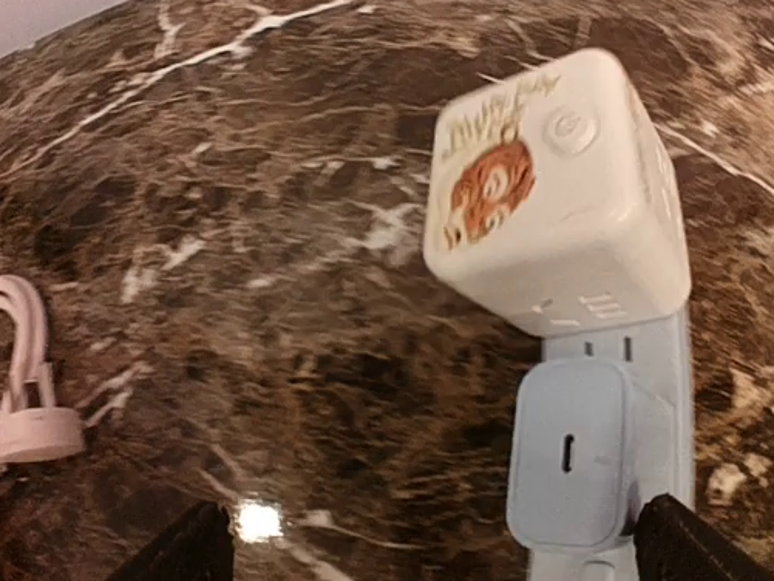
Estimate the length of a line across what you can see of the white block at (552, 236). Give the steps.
Physical span ≈ 6.8 cm
Endpoints: (525, 74), (569, 333)
Span in pixels = √((569 - 525)² + (333 - 74)²) = 263 px
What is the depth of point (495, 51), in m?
0.26
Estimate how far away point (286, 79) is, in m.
0.26
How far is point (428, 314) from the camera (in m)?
0.20
